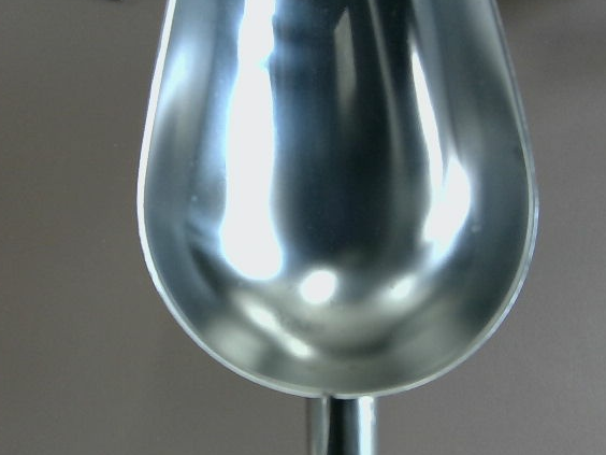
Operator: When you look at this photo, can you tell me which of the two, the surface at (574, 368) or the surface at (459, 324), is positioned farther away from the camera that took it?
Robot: the surface at (574, 368)
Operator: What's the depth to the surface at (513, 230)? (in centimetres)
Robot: around 12.6cm
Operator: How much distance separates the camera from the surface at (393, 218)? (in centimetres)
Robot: around 12.9cm
